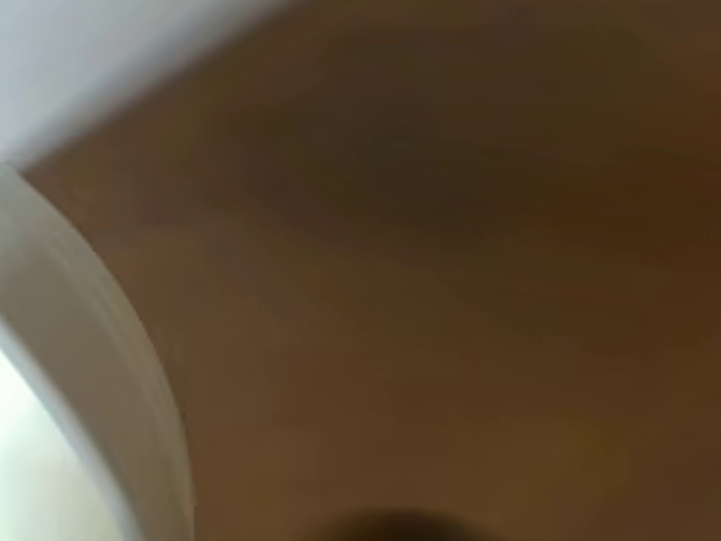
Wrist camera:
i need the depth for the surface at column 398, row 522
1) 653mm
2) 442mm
2
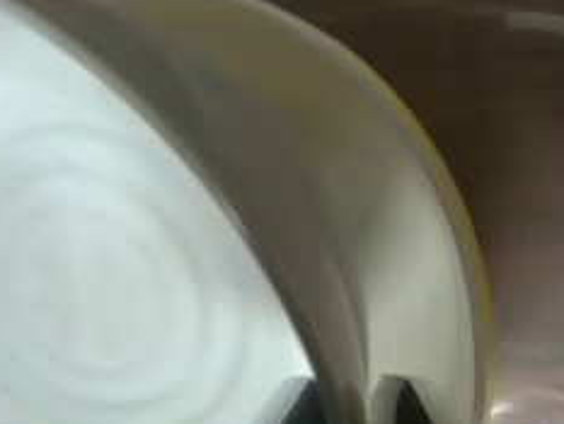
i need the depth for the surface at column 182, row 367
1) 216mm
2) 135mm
2
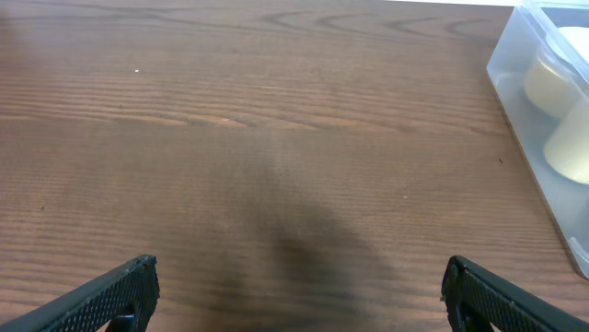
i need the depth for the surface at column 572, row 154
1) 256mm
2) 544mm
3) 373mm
1
